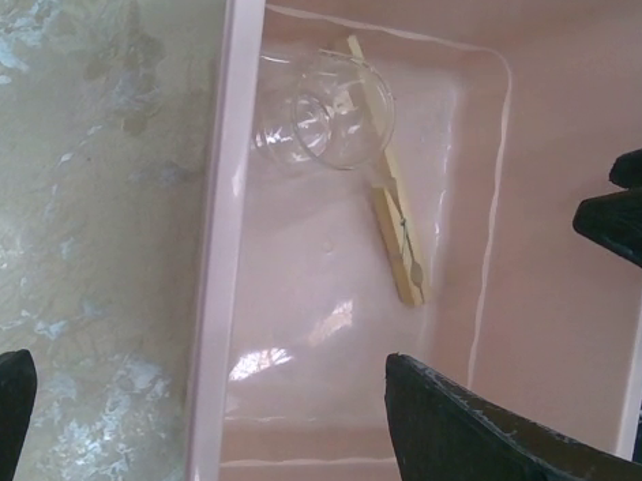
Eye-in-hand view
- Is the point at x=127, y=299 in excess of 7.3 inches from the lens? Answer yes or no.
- yes
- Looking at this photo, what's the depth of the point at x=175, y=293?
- The camera is 351 millimetres from the point at x=175, y=293.
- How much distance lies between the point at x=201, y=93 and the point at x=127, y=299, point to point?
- Close to 131 millimetres.
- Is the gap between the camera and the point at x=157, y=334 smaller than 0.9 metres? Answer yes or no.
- yes
